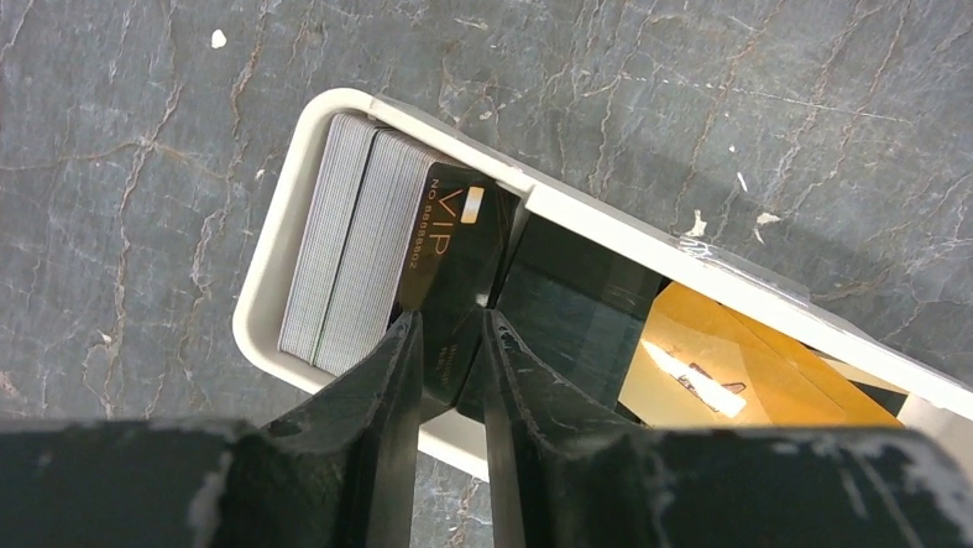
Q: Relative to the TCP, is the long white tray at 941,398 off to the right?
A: Yes.
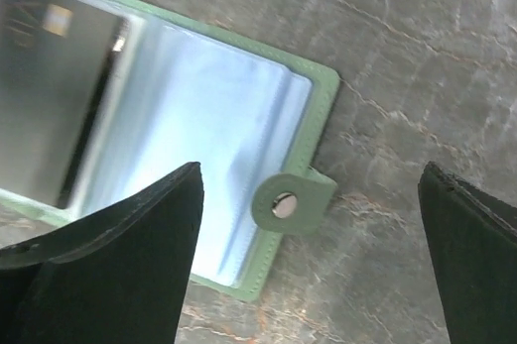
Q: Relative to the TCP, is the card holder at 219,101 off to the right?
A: No.
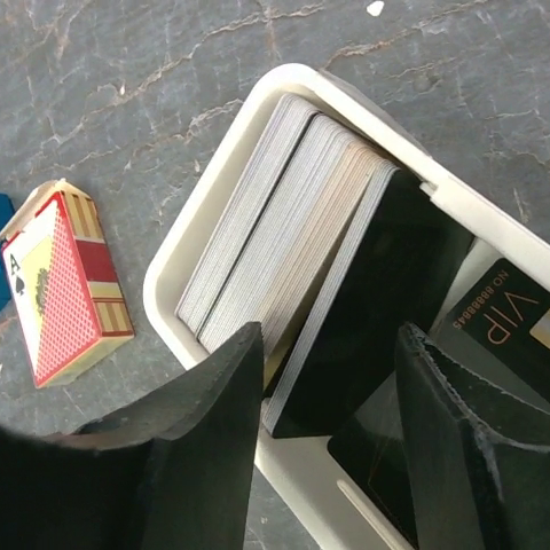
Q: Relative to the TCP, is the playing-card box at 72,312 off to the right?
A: No.
